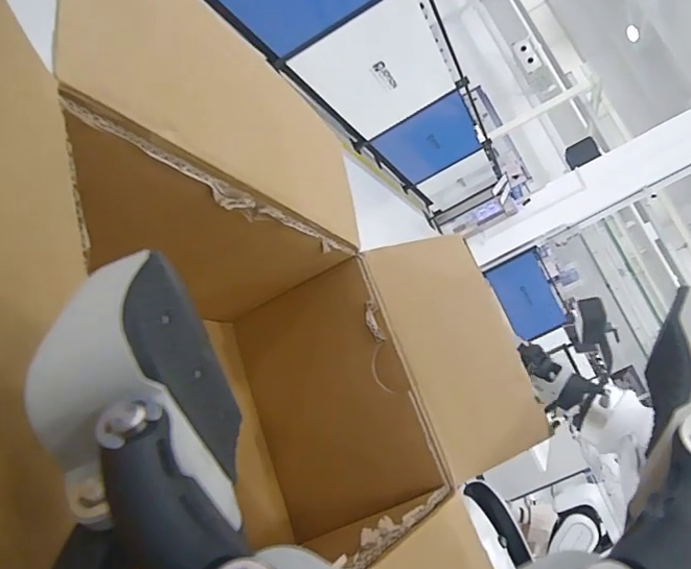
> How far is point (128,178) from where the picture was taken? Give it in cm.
29 centimeters
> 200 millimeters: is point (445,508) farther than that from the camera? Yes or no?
Yes
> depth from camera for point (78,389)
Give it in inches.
3 inches
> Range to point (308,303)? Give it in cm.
50 centimeters
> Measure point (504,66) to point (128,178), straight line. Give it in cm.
712 centimeters
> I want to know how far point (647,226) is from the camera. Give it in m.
6.25 meters
